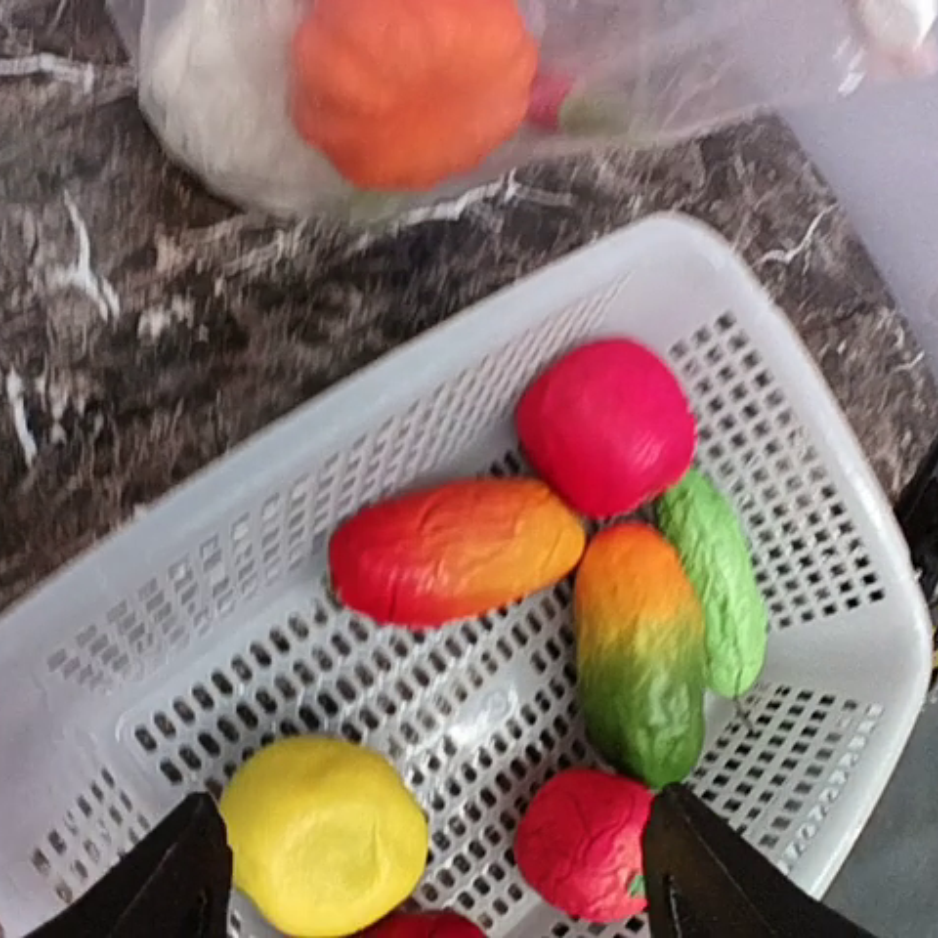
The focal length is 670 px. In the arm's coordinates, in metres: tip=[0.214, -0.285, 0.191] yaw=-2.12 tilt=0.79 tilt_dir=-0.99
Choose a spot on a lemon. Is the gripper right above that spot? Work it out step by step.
Lemon: pixel (325, 821)
Spot straight below the gripper: (282, 737)
Error right in the image ≈ 0.009 m
Error up in the image ≈ -0.026 m
Image right, in the arm's axes = (cos(yaw), sin(yaw)) = (cos(-2.12), sin(-2.12)) = (-0.522, -0.853)
Image up, in the arm's axes = (-sin(yaw), cos(yaw)) = (0.853, -0.522)
Move = error right × image right + error up × image up = 0.009 × (-0.522, -0.853) + (-0.026) × (0.853, -0.522) = (-0.027, 0.006) m
New position = tip + move = (0.214, -0.285) + (-0.027, 0.006) = (0.187, -0.279) m
Length of the move = √((-0.027)² + 0.006²) = 0.028 m
Lined up (within 0.02 m)? 0.028 ≥ 0.02, so no
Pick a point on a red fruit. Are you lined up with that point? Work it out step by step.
Red fruit: pixel (606, 425)
Spot straight below the gripper: (282, 737)
Error right in the image ≈ 0.119 m
Error up in the image ≈ 0.115 m
Image right, in the arm's axes = (cos(yaw), sin(yaw)) = (cos(-2.12), sin(-2.12)) = (-0.522, -0.853)
Image up, in the arm's axes = (-sin(yaw), cos(yaw)) = (0.853, -0.522)
Move = error right × image right + error up × image up = 0.119 × (-0.522, -0.853) + 0.115 × (0.853, -0.522) = (0.036, -0.162) m
New position = tip + move = (0.214, -0.285) + (0.036, -0.162) = (0.250, -0.447) m
Length of the move = √(0.036² + (-0.162)²) = 0.166 m
Lined up (within 0.02 m)? 0.166 ≥ 0.02, so no
